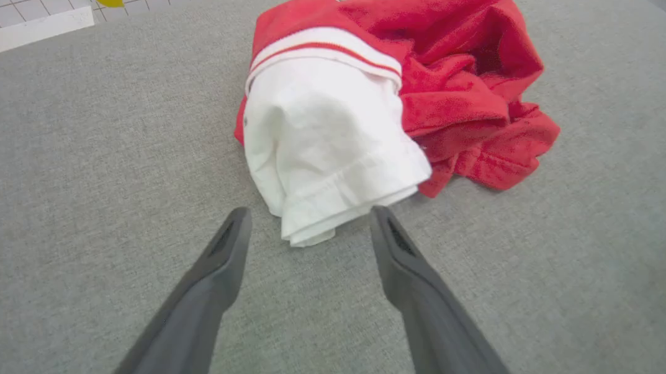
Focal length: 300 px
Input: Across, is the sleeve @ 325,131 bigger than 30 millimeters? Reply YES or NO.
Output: YES.
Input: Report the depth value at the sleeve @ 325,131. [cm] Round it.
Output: 12 centimeters.
